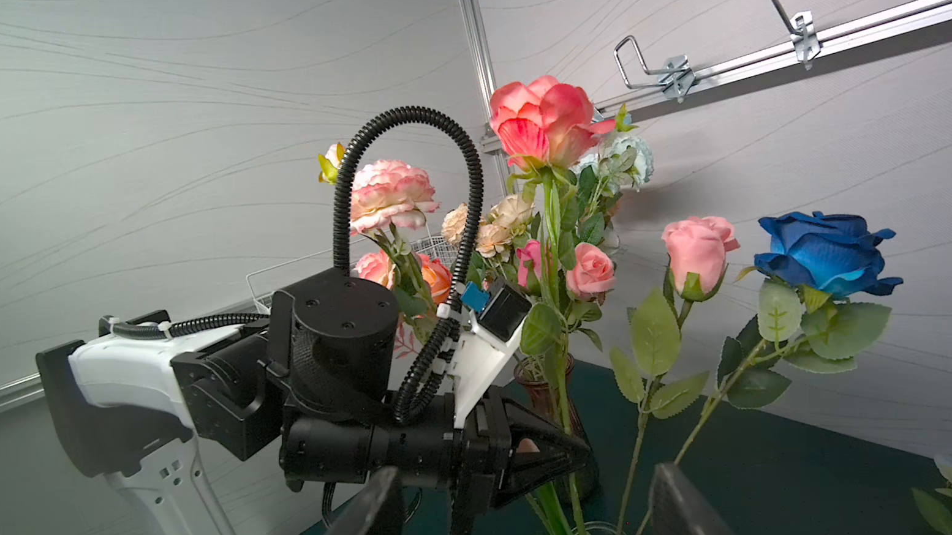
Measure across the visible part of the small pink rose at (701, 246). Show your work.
Physical span ≈ 5.6 cm
Edges: (694, 217), (714, 292)
Span in pixels = √((714 - 694)² + (292 - 217)²) = 78 px
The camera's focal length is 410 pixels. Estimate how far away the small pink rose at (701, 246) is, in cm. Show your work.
Distance = focal length · physical span / span in pixels = 410 · 5.6 / 78 = 29.4 cm
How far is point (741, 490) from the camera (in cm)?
62.8
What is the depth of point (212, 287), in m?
0.711
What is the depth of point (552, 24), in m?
0.875
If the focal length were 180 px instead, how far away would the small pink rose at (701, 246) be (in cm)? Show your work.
Distance = focal length · physical span / span in pixels = 180 · 5.6 / 78 = 12.9 cm
